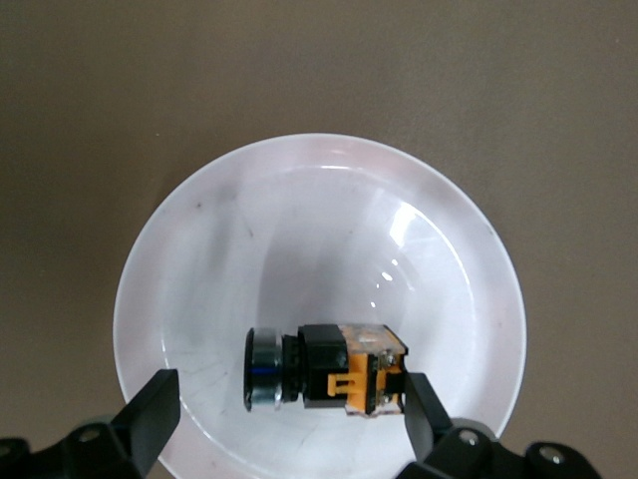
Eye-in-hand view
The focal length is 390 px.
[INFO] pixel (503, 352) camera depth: 17.6cm
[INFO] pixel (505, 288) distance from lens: 17.2cm
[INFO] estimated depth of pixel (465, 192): 18.3cm
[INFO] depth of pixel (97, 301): 19.4cm
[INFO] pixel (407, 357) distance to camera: 18.8cm
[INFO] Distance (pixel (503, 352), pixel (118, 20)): 23.9cm
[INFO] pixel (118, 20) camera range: 18.2cm
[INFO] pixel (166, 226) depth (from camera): 17.8cm
